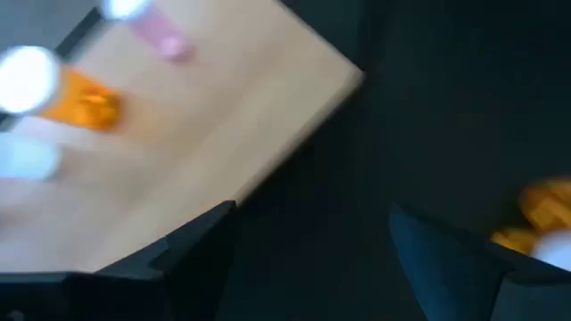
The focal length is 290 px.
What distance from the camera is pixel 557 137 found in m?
0.229

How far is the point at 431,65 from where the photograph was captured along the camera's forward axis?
25.2 cm

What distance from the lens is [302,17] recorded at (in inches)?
10.95

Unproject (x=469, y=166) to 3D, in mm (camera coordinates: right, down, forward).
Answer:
(150, 3, 237)

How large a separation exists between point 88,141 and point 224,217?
220 mm

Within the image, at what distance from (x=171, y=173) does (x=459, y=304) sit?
21.0 centimetres

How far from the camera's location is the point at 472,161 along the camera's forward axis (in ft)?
0.778

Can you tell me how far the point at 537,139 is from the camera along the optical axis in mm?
231

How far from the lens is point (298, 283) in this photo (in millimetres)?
249

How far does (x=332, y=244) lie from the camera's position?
0.813 feet

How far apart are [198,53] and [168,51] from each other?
2.3cm

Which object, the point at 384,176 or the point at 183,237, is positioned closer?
the point at 183,237

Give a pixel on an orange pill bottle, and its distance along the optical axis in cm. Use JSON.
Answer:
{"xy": [82, 98], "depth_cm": 20.2}

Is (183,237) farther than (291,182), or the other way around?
(291,182)

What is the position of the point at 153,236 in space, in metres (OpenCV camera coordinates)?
(-0.105, 0.058, 0.226)

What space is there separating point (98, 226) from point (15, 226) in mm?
81

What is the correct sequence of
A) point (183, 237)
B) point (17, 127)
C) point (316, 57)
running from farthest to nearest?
point (17, 127) > point (316, 57) > point (183, 237)

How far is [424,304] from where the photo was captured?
0.277 ft
